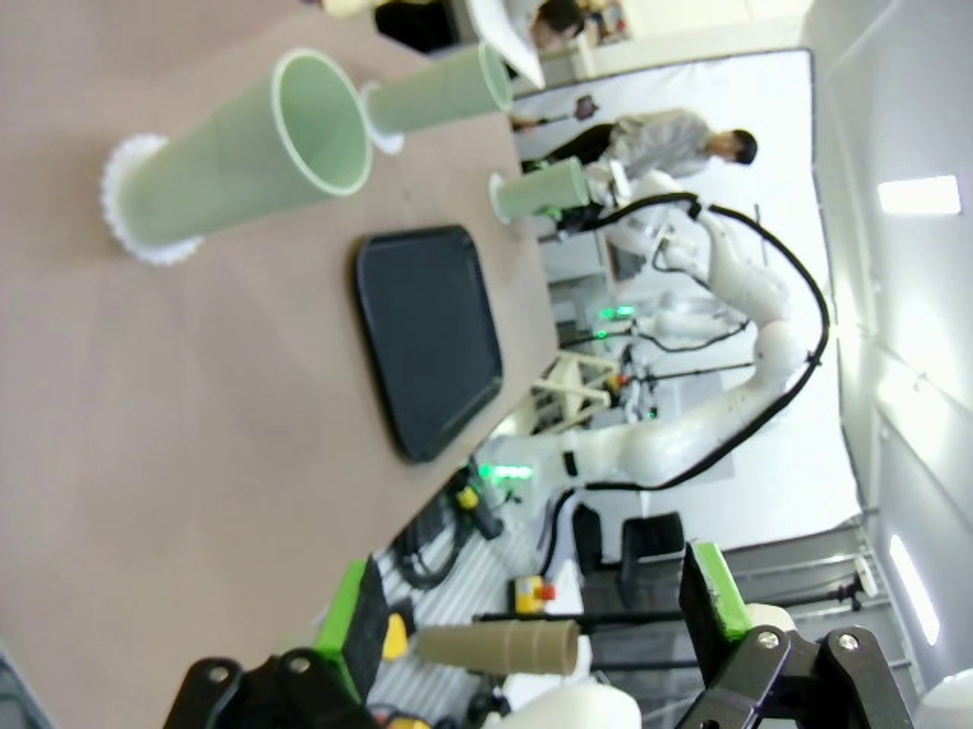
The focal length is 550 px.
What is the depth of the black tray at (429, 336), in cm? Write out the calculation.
Actual size ≈ 27.4 cm
Edge pixels: (405, 231), (454, 439)
Apparent size = sqrt((454 - 405)^2 + (439 - 231)^2) = 214 px
Depth = focal length * actual size / apparent size = 550 * 27.4 / 214 = 70.4 cm
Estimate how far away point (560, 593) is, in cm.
135.8
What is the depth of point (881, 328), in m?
3.191
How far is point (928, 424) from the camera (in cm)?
256.2
